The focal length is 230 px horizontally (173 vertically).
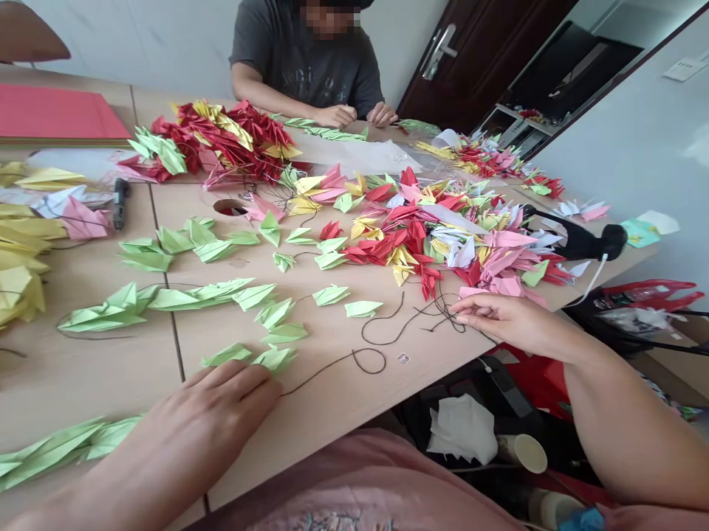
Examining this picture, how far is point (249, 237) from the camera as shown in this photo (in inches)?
13.26

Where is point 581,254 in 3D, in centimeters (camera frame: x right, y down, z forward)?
(59.6, -3.7, 60.9)

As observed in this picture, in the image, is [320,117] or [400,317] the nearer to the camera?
[400,317]

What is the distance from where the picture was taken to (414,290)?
0.370 meters

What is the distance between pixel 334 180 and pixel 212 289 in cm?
32.6

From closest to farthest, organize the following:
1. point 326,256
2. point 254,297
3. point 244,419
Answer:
point 244,419 < point 254,297 < point 326,256

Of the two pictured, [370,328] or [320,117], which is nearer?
[370,328]

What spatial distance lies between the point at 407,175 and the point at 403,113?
1693 mm

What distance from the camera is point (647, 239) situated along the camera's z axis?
0.811 meters

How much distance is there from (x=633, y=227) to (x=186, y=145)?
1.334 metres

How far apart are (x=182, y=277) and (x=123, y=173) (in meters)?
0.263

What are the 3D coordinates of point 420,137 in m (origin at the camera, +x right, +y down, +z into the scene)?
(0.253, -0.648, 0.895)

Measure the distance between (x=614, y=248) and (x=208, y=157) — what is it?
86.5 cm

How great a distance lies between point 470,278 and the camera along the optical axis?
0.413m

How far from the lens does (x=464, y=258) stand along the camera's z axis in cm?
41.4

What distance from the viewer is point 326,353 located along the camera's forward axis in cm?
26.7

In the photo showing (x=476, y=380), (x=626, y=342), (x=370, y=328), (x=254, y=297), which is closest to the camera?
(x=254, y=297)

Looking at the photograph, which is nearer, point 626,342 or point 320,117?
point 320,117

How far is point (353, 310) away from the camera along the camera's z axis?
30.7 cm

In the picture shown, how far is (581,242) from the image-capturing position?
62.5 centimetres

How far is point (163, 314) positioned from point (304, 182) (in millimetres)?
357

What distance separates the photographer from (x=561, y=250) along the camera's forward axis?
2.115ft

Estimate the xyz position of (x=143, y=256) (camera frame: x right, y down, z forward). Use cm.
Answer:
(-24.4, -1.4, 26.9)
